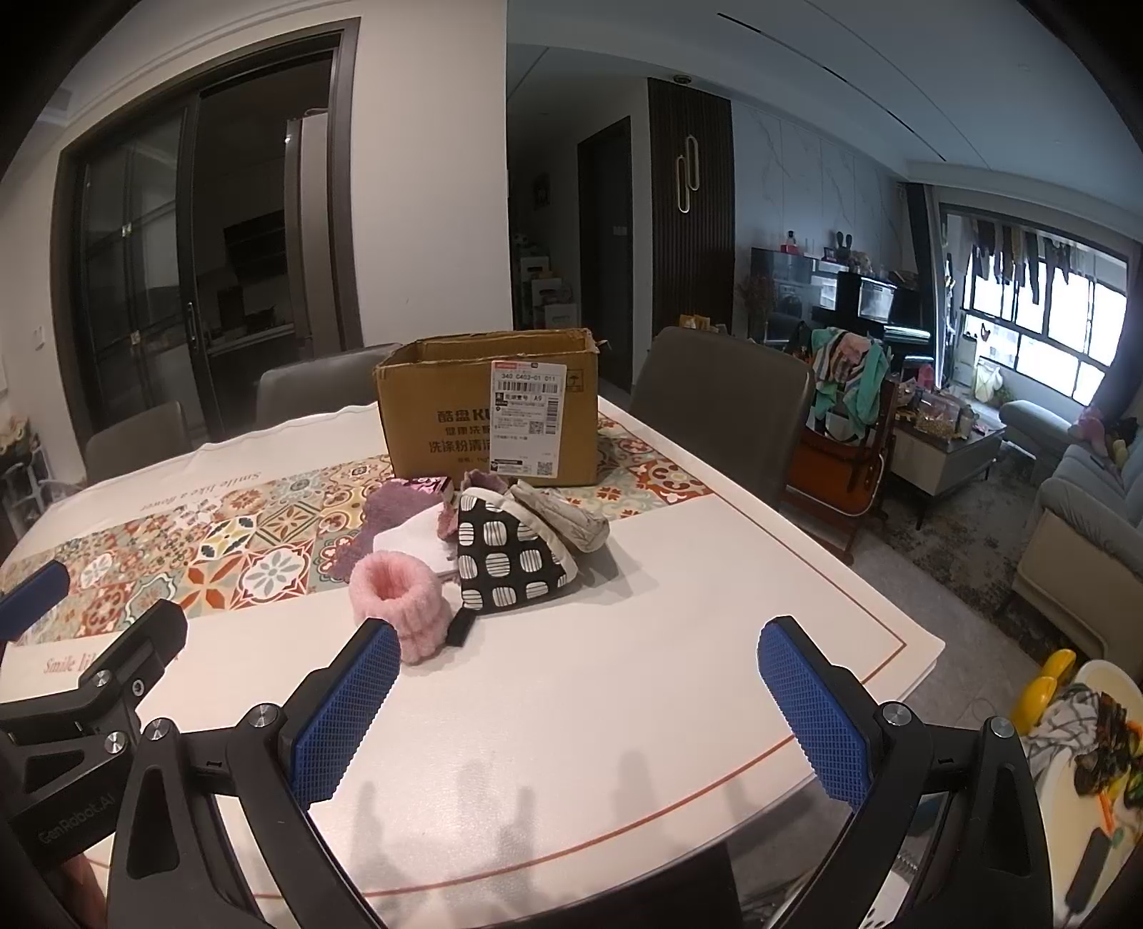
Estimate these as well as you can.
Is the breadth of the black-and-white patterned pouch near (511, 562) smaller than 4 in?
yes
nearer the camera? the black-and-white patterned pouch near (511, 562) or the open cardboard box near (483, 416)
the black-and-white patterned pouch
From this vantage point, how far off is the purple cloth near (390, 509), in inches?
16.2 in
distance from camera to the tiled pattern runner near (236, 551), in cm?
38.2 cm
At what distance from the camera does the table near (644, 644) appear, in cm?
29.4 cm
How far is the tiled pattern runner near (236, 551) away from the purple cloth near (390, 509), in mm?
203 mm
